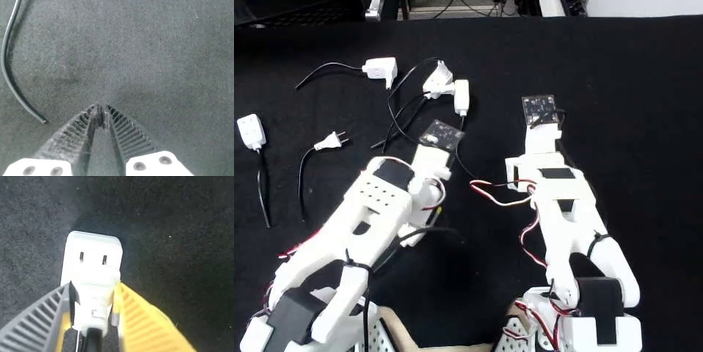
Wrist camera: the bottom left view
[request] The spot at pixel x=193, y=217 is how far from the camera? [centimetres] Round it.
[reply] 16 cm
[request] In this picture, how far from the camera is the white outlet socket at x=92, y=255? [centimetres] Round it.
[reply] 14 cm
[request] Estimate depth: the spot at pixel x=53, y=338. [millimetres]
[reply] 96 mm
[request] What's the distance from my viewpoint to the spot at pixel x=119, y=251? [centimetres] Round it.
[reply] 14 cm
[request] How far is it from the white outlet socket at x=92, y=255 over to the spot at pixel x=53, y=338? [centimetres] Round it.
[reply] 5 cm
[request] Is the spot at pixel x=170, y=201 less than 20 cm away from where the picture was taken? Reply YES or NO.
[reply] YES
